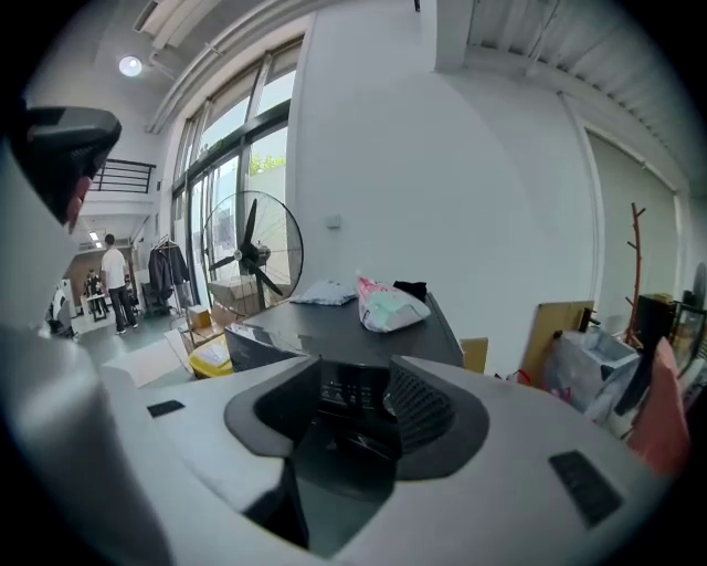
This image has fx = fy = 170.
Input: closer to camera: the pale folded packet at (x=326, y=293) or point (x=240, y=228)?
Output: pale folded packet at (x=326, y=293)
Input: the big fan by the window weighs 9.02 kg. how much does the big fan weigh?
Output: it weighs 9.02 kg
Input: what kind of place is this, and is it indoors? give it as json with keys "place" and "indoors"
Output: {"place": "large room with white walls and tall windows", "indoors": true}
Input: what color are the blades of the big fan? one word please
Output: black
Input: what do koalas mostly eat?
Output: koalas mostly eat eucalyptus leaves.
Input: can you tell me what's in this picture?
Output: a wide fisheye view past a gripper shows a dark table with a couple of plastic packages on it, a large fan by tall windows, and a person standing off to the left.
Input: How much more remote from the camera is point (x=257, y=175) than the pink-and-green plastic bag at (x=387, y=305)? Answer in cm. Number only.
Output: 124.4
